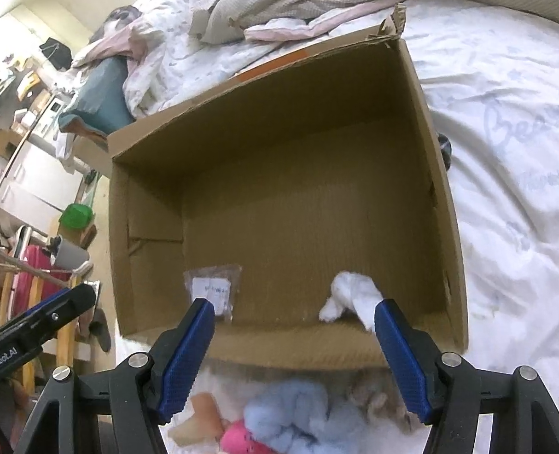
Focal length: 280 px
Operator: Any idea how far pixel (104, 267) is from the pink toy seen at (246, 442)? Not visible? Then just say 'n/a'.
Robot: Approximately 1635 mm
Operator: Find a white soft wad. Give the pixel, then the depth in mm. Not visible? Then just say 'n/a'.
Robot: (352, 294), 208 mm
